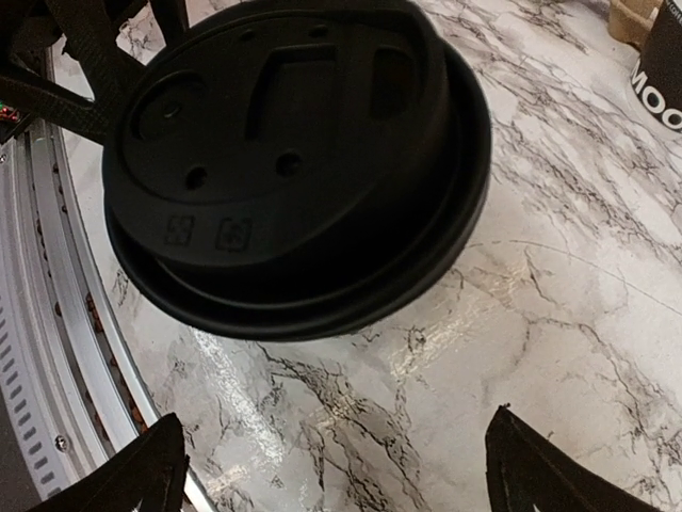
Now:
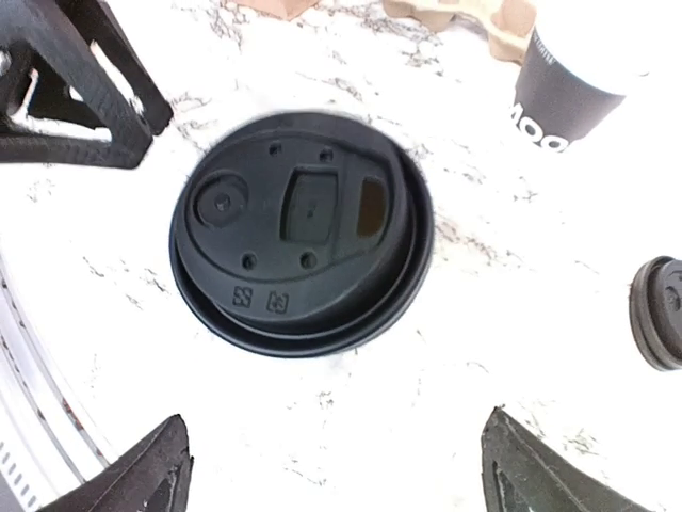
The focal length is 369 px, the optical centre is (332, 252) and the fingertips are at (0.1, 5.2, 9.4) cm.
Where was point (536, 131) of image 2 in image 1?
[659, 101]
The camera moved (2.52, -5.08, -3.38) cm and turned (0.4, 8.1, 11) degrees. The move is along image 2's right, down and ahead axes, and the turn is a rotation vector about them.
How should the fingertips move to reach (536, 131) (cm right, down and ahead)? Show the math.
Same point in image 1: (659, 101)
Lens distortion: too large to triangulate
Depth ≈ 22.7 cm
Right of the camera ≈ 14.7 cm
Down from the camera ≈ -8.7 cm
Offset = (right, down, depth) − fingertips = (14.7, -8.7, 22.7) − (0.1, 5.2, 9.4) = (14.6, -13.9, 13.3) cm
Would closing now pinch that exact spot? no
